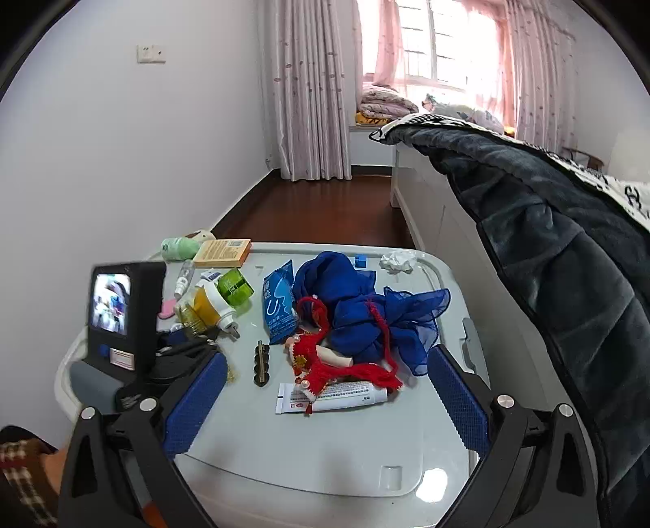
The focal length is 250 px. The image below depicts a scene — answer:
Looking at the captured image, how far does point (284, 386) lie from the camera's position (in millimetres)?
257

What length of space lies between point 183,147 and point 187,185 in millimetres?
178

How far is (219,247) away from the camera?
0.446 meters

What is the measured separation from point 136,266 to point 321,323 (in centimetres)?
21.2

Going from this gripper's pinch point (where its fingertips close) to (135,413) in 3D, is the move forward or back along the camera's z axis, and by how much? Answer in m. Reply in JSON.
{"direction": "back", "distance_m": 0.075}

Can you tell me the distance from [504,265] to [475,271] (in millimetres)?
137

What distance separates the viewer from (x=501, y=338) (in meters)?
0.305

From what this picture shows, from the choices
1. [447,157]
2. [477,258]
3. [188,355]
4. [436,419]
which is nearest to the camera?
[188,355]

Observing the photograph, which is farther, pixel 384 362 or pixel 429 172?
pixel 429 172

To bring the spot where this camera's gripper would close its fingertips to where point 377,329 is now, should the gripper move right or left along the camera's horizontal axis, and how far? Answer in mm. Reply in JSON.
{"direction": "right", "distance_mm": 51}

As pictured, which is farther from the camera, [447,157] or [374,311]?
[447,157]

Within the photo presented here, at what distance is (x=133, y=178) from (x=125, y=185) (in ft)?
0.143

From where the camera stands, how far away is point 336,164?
185.4cm

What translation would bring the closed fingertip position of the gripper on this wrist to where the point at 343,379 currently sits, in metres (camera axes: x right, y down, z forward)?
(0.015, 0.063, 0.112)

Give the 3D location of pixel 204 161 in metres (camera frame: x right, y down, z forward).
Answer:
(-0.608, -0.593, 1.023)

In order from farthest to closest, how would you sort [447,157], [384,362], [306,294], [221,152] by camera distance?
1. [221,152]
2. [447,157]
3. [306,294]
4. [384,362]

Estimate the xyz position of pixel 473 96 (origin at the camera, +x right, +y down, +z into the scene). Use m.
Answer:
(1.578, -2.003, 1.783)

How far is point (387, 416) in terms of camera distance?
0.223 meters

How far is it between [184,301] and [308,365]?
20.8 cm

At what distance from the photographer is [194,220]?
1.018m

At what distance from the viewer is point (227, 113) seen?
1127mm

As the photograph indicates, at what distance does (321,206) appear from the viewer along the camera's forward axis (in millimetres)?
1586

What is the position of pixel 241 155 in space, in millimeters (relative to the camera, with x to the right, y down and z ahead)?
(-556, -818, 1405)

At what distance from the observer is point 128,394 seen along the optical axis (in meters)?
0.108

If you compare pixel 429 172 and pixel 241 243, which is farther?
pixel 429 172

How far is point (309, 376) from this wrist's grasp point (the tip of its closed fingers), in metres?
0.105

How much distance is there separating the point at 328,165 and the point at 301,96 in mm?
624
